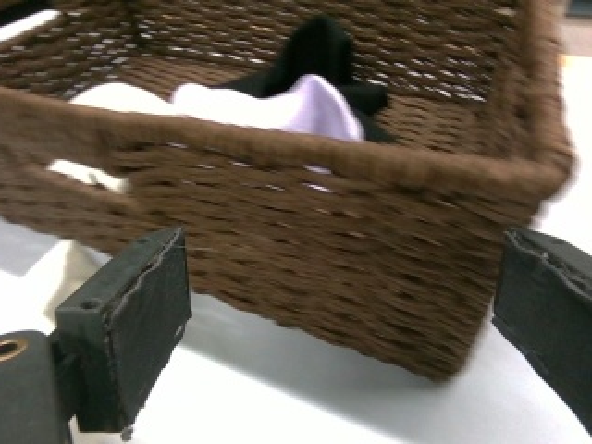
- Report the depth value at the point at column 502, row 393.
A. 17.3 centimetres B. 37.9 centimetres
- A
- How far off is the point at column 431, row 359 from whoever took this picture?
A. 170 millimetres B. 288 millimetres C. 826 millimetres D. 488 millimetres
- A
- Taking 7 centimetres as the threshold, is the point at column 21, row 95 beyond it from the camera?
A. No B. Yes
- B
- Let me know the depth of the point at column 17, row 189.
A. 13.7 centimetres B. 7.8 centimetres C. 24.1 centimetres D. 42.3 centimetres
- C
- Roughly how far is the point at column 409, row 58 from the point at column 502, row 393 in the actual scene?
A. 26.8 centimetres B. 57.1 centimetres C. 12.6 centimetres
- A
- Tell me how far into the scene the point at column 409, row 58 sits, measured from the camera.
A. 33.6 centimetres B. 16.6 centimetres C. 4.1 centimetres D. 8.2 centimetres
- A
